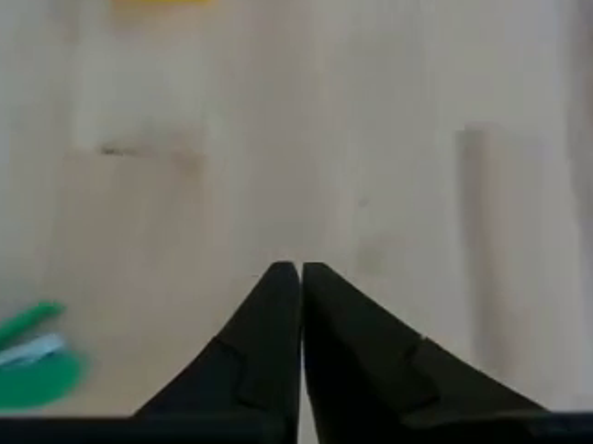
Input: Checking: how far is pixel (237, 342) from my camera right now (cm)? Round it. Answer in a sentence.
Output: I'd estimate 7 centimetres.
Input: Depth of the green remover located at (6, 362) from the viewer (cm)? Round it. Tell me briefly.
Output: Approximately 16 centimetres.
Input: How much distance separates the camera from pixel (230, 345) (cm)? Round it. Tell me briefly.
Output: 7 centimetres, roughly.
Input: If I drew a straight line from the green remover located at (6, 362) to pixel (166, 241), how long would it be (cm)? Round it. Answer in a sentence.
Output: It's about 6 centimetres.
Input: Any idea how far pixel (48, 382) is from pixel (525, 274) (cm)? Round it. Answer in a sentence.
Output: That's roughly 16 centimetres.
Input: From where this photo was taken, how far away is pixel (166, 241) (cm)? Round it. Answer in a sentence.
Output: I'd estimate 19 centimetres.
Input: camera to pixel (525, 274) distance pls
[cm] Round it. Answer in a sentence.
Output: It's roughly 21 centimetres from the lens.
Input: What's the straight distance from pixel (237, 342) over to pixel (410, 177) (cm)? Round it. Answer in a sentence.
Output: My estimate is 15 centimetres.
